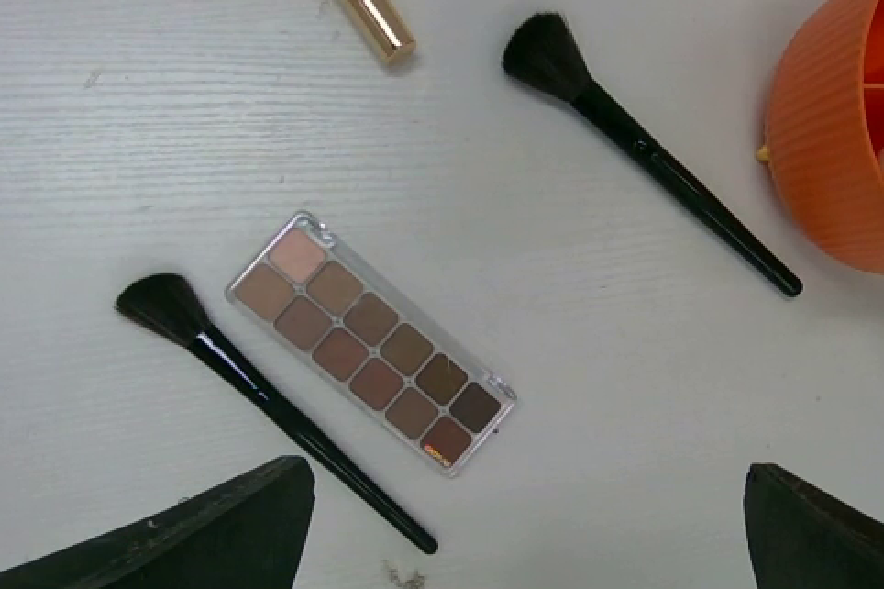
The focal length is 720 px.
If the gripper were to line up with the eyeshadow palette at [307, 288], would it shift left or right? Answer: Left.
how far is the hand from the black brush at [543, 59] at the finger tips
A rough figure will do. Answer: 24 centimetres.
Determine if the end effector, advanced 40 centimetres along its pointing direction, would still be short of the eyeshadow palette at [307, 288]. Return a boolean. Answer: False
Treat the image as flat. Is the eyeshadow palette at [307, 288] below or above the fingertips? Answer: Above.
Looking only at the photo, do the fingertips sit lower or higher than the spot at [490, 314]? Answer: Lower.
